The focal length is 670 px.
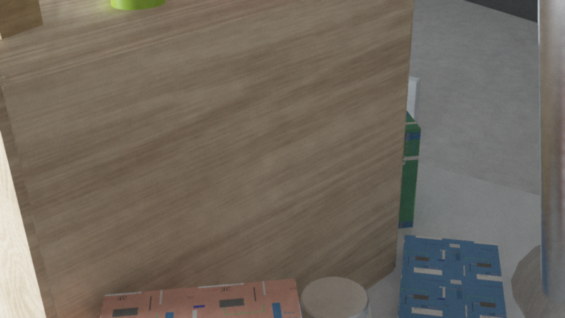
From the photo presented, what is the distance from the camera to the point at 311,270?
0.794m

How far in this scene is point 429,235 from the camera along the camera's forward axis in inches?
39.68

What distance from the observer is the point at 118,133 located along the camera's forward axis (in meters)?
0.540

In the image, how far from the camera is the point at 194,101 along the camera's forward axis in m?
0.584

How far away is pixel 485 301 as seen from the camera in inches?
32.55

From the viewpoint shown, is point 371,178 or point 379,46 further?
point 371,178

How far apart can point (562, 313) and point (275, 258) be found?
11.55 inches

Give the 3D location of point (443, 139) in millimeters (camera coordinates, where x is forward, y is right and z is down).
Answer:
(2784, 668, -80)

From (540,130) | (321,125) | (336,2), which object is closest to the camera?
(540,130)

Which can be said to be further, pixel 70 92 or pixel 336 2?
pixel 336 2

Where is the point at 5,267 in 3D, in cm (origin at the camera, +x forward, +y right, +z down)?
(59.5, -24.5, 9.6)

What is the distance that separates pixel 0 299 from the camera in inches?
25.65

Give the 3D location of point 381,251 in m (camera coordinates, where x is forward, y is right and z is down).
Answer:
(0.893, 0.131, 0.123)

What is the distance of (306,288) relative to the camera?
28.33 inches

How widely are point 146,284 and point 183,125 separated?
153mm

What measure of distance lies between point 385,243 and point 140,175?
1.399ft

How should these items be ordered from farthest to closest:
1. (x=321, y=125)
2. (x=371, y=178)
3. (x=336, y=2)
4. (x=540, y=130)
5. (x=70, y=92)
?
(x=371, y=178) → (x=321, y=125) → (x=336, y=2) → (x=540, y=130) → (x=70, y=92)

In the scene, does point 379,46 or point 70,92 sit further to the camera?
point 379,46

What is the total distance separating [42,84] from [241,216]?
0.854ft

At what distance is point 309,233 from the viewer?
766 millimetres

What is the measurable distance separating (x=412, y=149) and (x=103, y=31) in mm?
528

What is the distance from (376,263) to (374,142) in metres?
0.187

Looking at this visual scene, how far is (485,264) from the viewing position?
2.927ft
